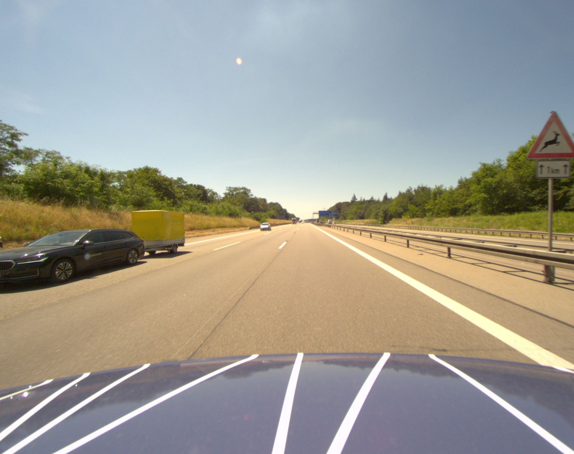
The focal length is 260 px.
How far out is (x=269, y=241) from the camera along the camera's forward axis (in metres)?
21.5

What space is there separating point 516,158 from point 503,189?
771cm

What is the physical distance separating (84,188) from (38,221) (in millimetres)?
7411

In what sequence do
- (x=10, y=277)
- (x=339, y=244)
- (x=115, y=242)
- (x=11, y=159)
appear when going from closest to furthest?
(x=10, y=277) < (x=115, y=242) < (x=339, y=244) < (x=11, y=159)

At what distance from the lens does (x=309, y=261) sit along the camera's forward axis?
10287mm

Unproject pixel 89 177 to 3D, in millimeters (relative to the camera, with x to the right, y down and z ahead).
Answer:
(-17579, -4428, 23860)

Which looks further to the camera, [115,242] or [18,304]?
[115,242]

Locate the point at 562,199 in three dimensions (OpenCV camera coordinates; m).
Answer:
(44.13, -4.31, 38.45)

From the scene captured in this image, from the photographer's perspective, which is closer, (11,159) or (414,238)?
(414,238)

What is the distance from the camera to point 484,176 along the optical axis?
47.3 metres

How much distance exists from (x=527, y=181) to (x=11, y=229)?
61.8 m

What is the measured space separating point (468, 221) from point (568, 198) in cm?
1503

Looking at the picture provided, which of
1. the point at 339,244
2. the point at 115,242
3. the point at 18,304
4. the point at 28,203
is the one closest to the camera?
the point at 18,304

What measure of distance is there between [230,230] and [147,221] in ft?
107

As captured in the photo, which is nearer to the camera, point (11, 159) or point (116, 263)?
point (116, 263)

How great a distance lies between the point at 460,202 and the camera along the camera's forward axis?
62172mm

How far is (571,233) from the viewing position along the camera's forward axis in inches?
911

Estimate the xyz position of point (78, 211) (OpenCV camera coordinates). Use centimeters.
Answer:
(-1521, -112, 1959)

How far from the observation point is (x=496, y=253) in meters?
6.47

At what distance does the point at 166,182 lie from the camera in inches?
1698

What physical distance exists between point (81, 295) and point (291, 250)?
9.31 meters

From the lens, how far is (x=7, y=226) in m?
13.9

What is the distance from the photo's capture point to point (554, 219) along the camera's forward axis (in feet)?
87.8
